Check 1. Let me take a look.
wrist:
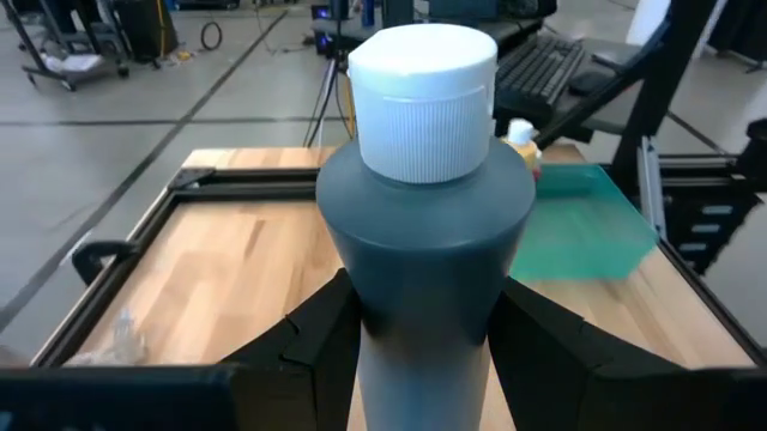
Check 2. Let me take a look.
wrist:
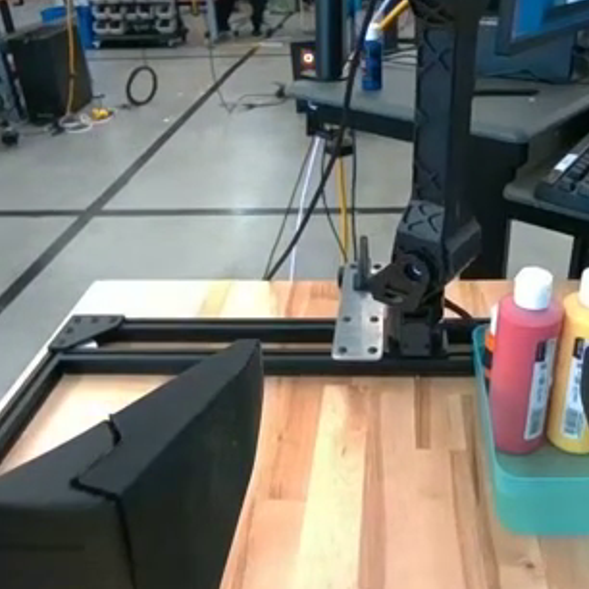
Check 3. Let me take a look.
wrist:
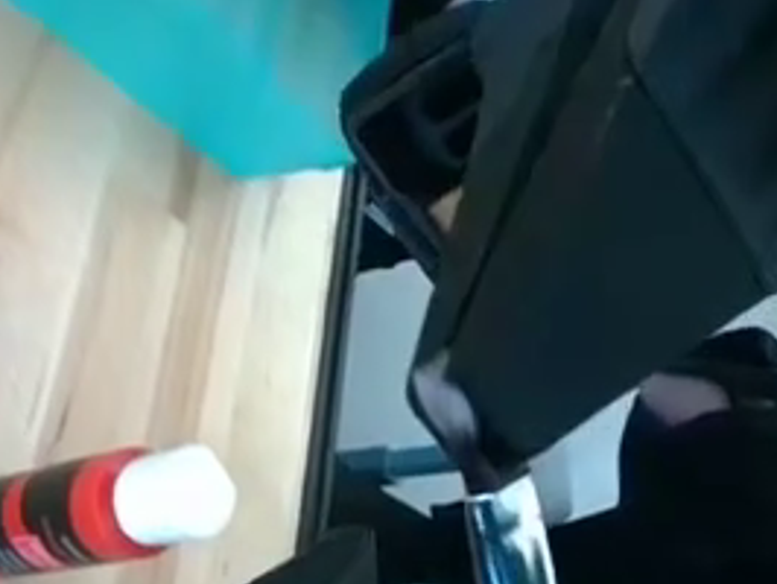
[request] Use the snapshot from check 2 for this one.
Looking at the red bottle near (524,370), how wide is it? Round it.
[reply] 0.05 m.
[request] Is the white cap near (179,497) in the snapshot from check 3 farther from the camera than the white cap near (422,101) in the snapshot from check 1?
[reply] Yes.
